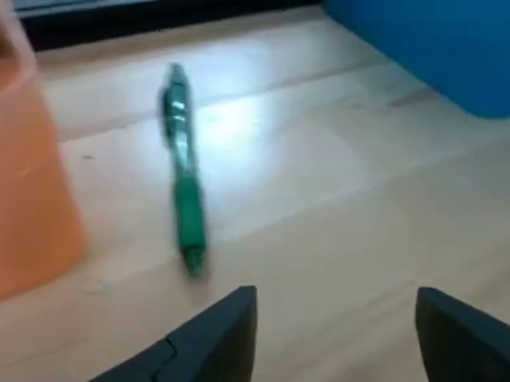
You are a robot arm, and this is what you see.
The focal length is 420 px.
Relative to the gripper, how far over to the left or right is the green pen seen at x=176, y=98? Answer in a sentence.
Centering the tool tip on the green pen seen at x=176, y=98 calls for a sideways translation of 72 millimeters to the left.
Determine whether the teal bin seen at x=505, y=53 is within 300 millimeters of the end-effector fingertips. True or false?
True.
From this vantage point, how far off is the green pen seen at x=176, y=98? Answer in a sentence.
From the lens, the green pen seen at x=176, y=98 is about 199 millimeters away.
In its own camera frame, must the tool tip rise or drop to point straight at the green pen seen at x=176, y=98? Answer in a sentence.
As shown by the wrist cam, the gripper reaches the green pen seen at x=176, y=98 in aim by moving up.
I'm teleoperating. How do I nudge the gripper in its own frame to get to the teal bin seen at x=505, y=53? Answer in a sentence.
The hand-frame displacement from the fingertips to the teal bin seen at x=505, y=53 is 83 millimeters to the right, 69 millimeters up and 116 millimeters forward.
